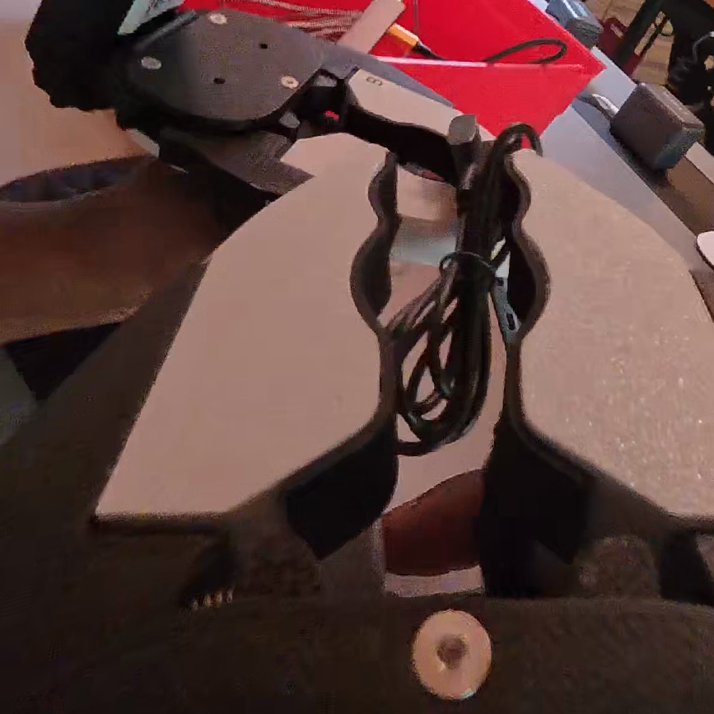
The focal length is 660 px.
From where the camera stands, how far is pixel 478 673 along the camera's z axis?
2.24 inches

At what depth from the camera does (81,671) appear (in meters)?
0.060

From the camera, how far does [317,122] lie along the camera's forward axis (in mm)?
235

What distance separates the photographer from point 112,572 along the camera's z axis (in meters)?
0.069

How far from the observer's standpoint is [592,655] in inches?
2.16

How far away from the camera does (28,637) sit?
0.216 feet

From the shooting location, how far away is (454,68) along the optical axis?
349mm
